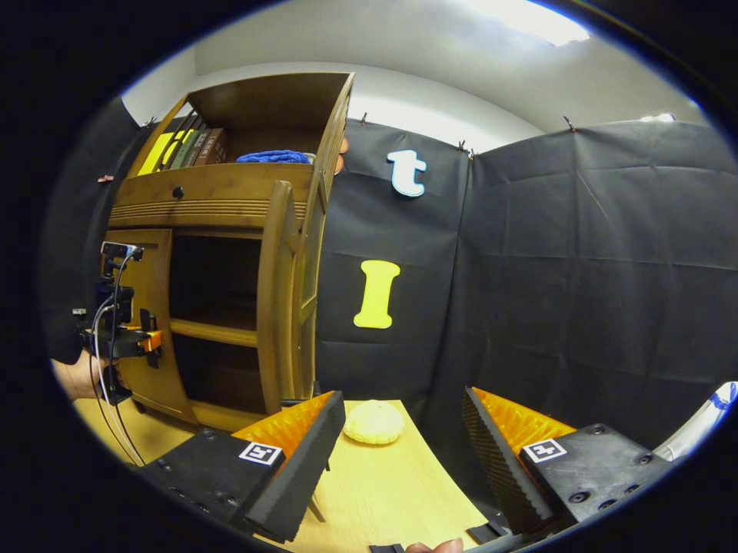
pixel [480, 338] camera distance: 88.6 cm
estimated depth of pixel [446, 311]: 109.4 cm
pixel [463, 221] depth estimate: 109.6 cm
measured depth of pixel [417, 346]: 105.9 cm
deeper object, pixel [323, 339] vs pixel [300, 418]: Pixel [323, 339]
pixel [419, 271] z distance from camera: 104.6 cm
